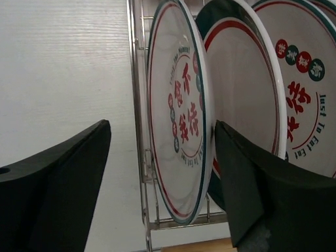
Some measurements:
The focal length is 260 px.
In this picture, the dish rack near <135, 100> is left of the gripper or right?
Aligning the TCP with the dish rack near <135, 100> requires a shift to the left.
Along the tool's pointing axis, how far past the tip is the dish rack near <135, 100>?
Only counting the approach direction, the dish rack near <135, 100> is forward of the fingertip plane by 14.0 cm.
